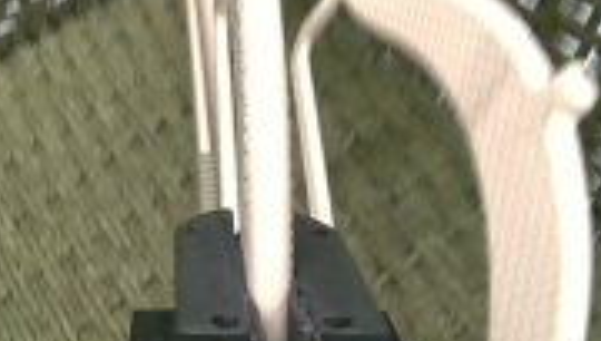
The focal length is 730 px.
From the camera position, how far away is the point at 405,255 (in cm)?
23.3

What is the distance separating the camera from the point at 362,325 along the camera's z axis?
8.1 cm

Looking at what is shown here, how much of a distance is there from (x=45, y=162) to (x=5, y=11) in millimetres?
71

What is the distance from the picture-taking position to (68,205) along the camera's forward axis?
0.825ft

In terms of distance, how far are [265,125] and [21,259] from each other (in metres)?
0.180

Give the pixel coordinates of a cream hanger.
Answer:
[268, 188]

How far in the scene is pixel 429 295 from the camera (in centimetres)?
22.5

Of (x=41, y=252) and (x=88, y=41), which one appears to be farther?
(x=88, y=41)

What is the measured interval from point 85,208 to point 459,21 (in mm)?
153

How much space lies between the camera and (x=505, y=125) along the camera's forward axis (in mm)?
134

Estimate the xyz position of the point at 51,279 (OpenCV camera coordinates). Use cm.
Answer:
(-8.5, 3.7, 23.5)

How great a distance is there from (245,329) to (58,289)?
0.173 meters

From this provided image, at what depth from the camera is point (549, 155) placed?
0.126 metres

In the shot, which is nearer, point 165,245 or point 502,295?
point 502,295

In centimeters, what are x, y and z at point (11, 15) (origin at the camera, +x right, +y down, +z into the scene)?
(-12.0, -6.5, 29.0)

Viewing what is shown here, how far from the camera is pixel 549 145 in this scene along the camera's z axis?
12.6cm

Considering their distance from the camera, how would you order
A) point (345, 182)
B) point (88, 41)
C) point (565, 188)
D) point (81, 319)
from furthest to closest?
1. point (88, 41)
2. point (345, 182)
3. point (81, 319)
4. point (565, 188)

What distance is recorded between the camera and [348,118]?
265 millimetres
